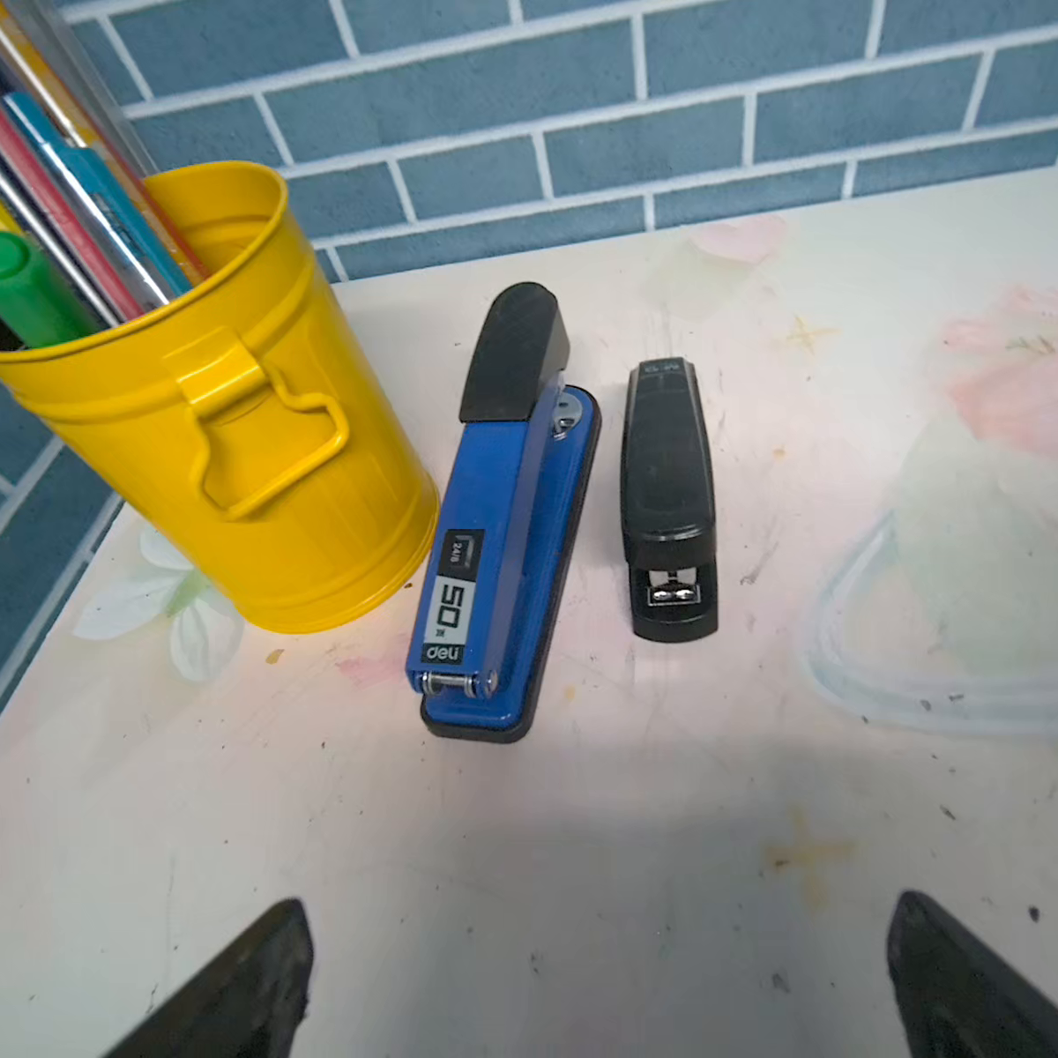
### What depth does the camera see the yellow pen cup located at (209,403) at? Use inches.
5.8

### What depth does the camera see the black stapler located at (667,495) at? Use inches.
7.1

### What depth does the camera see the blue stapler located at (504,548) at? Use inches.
6.9

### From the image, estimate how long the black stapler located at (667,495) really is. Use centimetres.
10.6

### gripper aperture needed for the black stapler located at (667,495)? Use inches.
1.1

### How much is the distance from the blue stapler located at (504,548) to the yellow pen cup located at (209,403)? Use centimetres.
8.2

